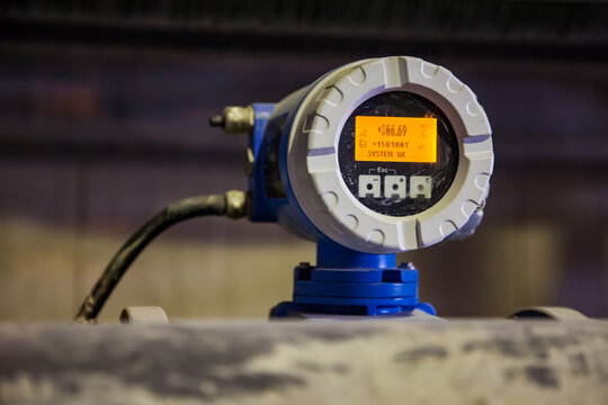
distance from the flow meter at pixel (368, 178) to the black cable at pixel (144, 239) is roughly 10 inches
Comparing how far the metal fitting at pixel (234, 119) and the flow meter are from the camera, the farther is the metal fitting.
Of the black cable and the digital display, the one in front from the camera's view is the digital display.
